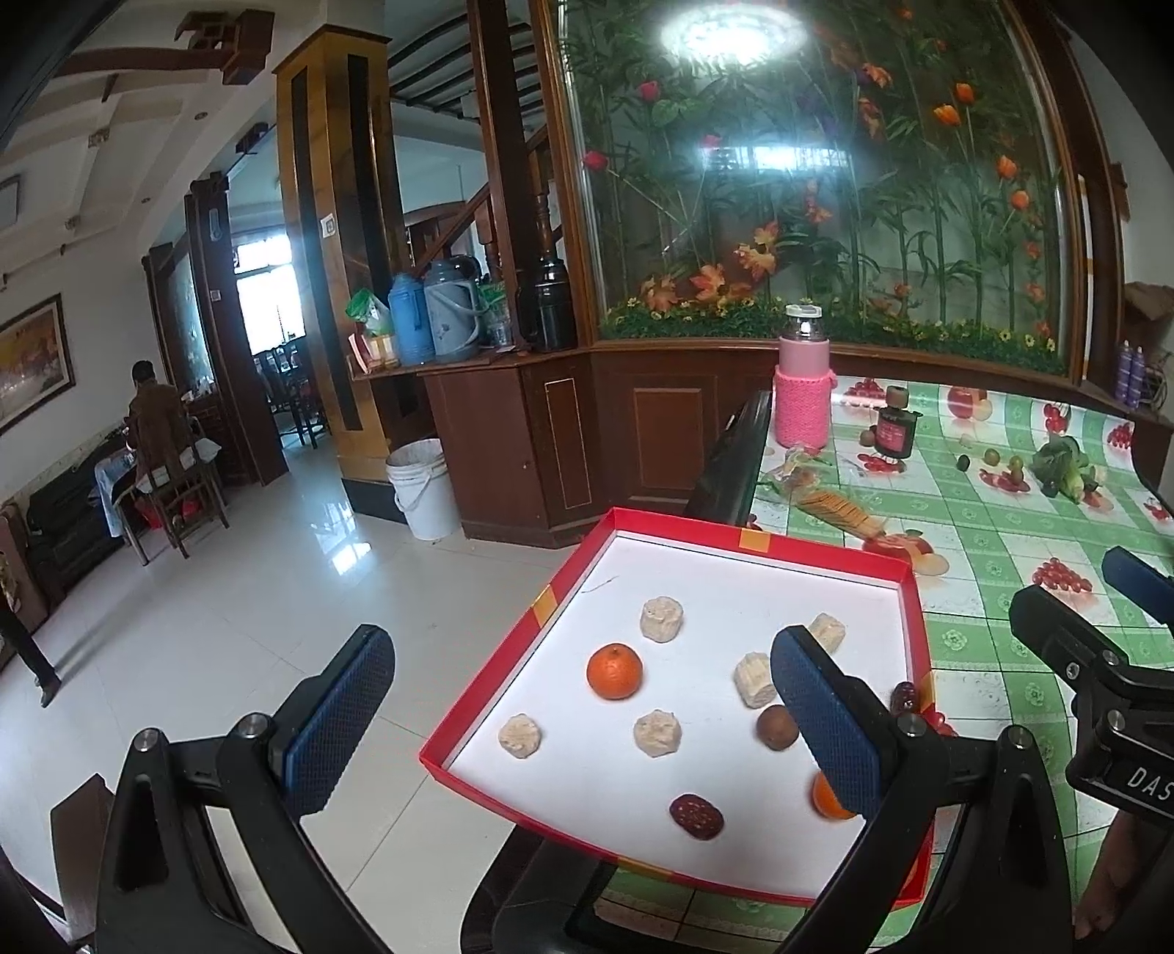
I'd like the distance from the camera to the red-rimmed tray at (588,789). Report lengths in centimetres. 20.0 centimetres
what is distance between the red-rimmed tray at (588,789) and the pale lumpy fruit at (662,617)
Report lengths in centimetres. 11.9 centimetres
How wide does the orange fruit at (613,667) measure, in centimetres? 3.2 centimetres
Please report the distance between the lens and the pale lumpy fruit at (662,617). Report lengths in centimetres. 27.9 centimetres
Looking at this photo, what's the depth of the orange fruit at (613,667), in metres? 0.240 metres
